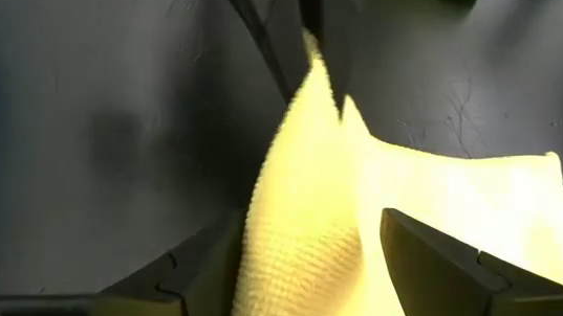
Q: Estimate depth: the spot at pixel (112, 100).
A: 161 mm
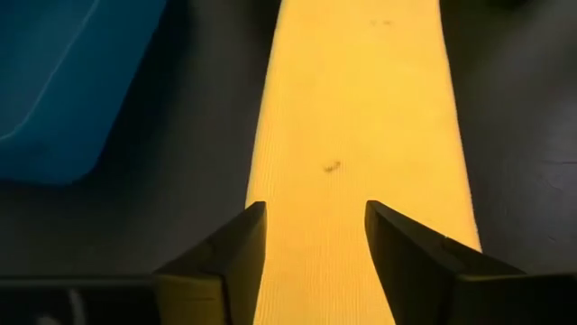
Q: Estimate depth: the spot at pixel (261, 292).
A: 161 mm
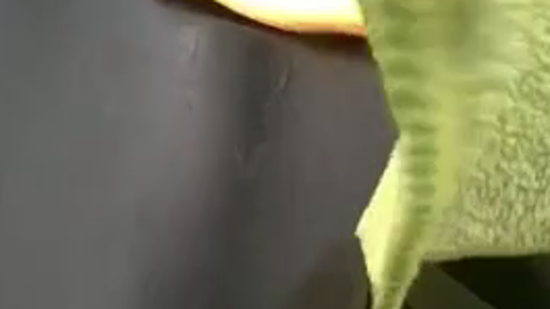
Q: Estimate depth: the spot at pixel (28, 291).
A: 169 mm
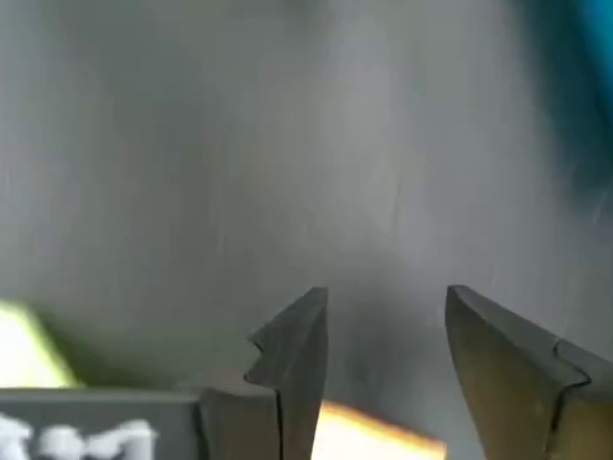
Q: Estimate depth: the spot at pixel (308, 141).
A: 232 mm
